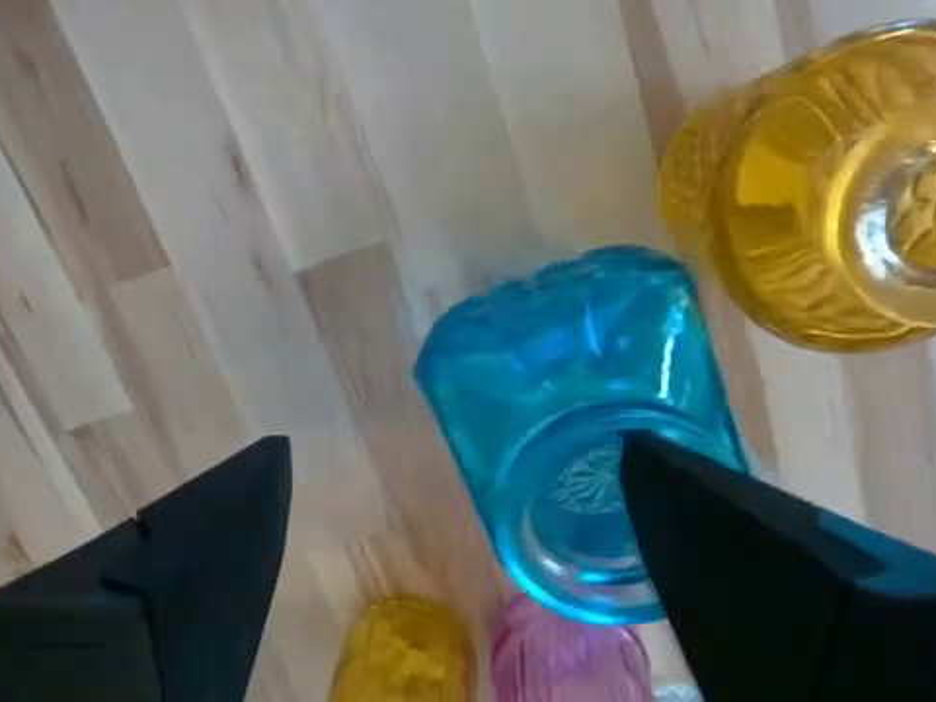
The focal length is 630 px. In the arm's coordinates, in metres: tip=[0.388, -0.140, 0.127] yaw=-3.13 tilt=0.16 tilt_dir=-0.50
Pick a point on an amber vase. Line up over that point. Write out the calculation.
Amber vase: at (855, 186)
Where the gripper would land: (466, 401)
Gap right in the image ≈ 0.074 m
Gap up in the image ≈ 0.045 m
Image right, in the arm's axes = (cos(yaw), sin(yaw)) = (cos(-3.13), sin(-3.13)) = (-1.000, -0.012)
Image up, in the arm's axes = (-sin(yaw), cos(yaw)) = (0.012, -1.000)
Move = gap right × image right + gap up × image up = 0.074 × (-1.000, -0.012) + 0.045 × (0.012, -1.000) = (-0.073, -0.046) m
New position = tip + move = (0.388, -0.140) + (-0.073, -0.046) = (0.315, -0.186) m
Length of the move = √((-0.073)² + (-0.046)²) = 0.086 m
Lined up before moving (within 0.02 m)? 0.086 ≥ 0.02, so no
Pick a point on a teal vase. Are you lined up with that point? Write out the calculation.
Teal vase: at (582, 459)
Where the gripper would land: (466, 401)
Gap right in the image ≈ 0.022 m
Gap up in the image ≈ -0.004 m
Image right, in the arm's axes = (cos(yaw), sin(yaw)) = (cos(-3.13), sin(-3.13)) = (-1.000, -0.012)
Image up, in the arm's axes = (-sin(yaw), cos(yaw)) = (0.012, -1.000)
Move = gap right × image right + gap up × image up = 0.022 × (-1.000, -0.012) + (-0.004) × (0.012, -1.000) = (-0.022, 0.004) m
New position = tip + move = (0.388, -0.140) + (-0.022, 0.004) = (0.366, -0.136) m
Length of the move = √((-0.022)² + 0.004²) = 0.022 m
Lined up (within 0.02 m)? 0.022 ≥ 0.02, so no
